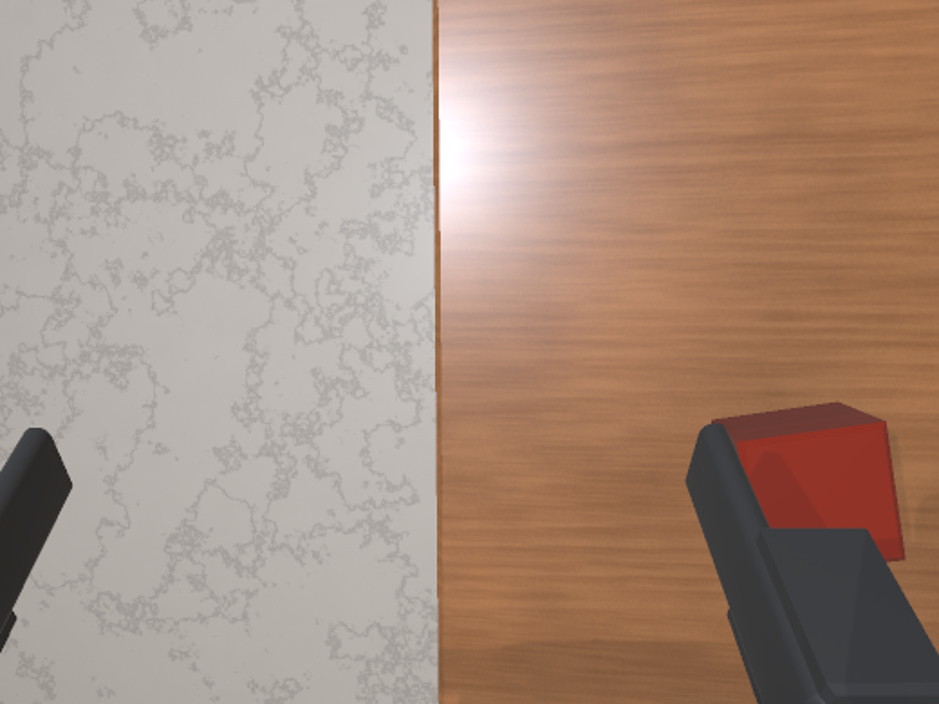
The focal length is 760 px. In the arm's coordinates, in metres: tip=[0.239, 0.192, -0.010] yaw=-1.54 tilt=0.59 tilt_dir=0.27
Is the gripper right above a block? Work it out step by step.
Block: pixel (822, 470)
Where the gripper would land: (447, 388)
Error right in the image: about 0.090 m
Error up in the image: about -0.013 m
Image right, in the arm's axes = (cos(yaw), sin(yaw)) = (cos(-1.54), sin(-1.54)) = (0.031, -1.000)
Image up, in the arm's axes = (-sin(yaw), cos(yaw)) = (1.000, 0.031)
Move = error right * image right + error up * image up = 0.090 * (0.031, -1.000) + (-0.013) * (1.000, 0.031) = (-0.010, -0.090) m
New position = tip + move = (0.239, 0.192) + (-0.010, -0.090) = (0.229, 0.102) m
Distance to move = sqrt((-0.010)^2 + (-0.090)^2) = 0.091 m
Lined up (within 0.02 m)? 0.091 >= 0.02, so no
